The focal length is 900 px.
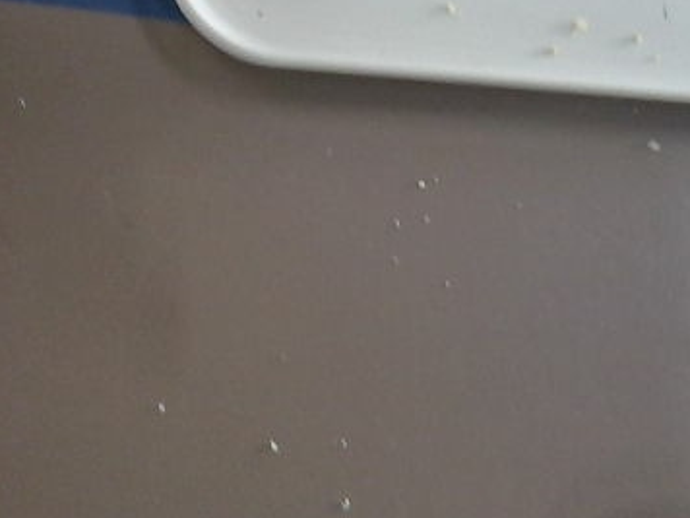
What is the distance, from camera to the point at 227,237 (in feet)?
0.856

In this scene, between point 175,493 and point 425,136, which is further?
point 425,136

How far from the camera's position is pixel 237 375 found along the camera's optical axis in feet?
0.856

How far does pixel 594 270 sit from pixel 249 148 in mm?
119

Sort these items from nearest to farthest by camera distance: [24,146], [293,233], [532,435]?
[24,146] → [293,233] → [532,435]

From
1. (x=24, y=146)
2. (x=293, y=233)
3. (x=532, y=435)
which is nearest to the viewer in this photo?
(x=24, y=146)

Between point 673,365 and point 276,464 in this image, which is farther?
point 673,365

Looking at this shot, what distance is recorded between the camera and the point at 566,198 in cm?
29.3

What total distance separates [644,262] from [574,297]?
0.093ft

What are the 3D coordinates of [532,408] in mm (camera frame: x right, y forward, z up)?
(59, 288, -47)

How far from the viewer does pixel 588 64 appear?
29.5 cm

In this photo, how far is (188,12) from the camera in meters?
0.253

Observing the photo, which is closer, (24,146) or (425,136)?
(24,146)

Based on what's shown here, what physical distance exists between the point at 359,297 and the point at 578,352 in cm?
7.6

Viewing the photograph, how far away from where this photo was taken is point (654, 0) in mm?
303

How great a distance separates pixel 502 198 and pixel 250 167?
0.267 ft

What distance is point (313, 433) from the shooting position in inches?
10.52

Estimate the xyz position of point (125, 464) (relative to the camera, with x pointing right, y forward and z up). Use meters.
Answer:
(-0.061, 0.252, -0.057)

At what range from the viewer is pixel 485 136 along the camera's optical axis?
285 mm

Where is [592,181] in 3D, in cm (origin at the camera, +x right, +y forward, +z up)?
(8.1, 29.6, 2.5)

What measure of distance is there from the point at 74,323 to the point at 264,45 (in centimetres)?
9.6

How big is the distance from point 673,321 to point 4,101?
0.220 metres

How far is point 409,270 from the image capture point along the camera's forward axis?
0.909ft
